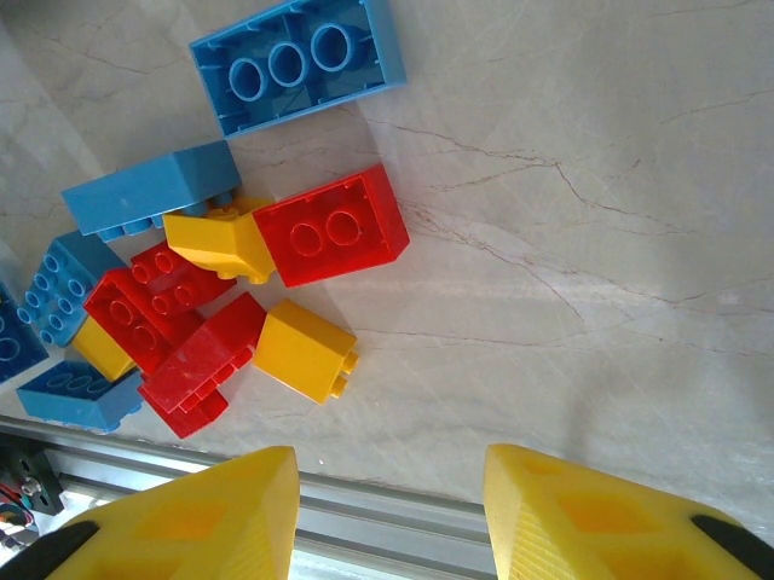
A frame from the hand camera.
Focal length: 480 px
Query: Which way should I slide the picture under the crop box to centre the smaller blue brick near (70, 393), right or left?
A) right
B) left
Result: A)
Query: To avoid crossing, the arm entering from the image's left edge should take which object, the yellow brick near (305, 351) or the smaller blue brick near (70, 393)?
A) the yellow brick
B) the smaller blue brick
Result: B)
Query: If you rotated this photo by 180 degrees, would the smaller blue brick near (70, 393) be the higher of the two, compared with the blue lego near (305, 57)?
A) yes
B) no
Result: A)
